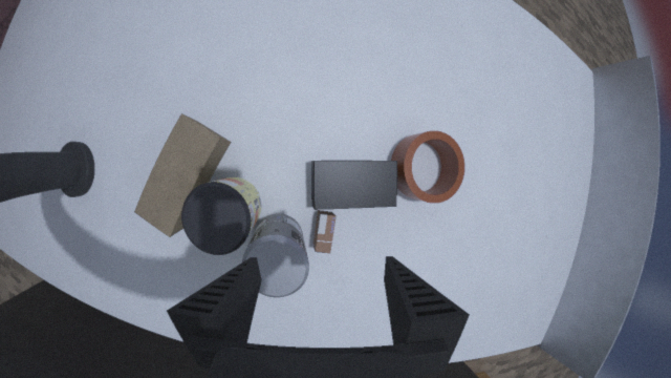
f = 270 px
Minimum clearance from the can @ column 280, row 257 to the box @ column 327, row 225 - 1.5 cm
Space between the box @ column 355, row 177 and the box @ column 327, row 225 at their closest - 0.7 cm
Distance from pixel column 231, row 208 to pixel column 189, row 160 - 9.1 cm
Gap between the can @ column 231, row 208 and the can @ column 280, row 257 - 0.5 cm
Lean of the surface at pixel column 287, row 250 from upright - 89 deg
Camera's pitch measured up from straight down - 11 deg
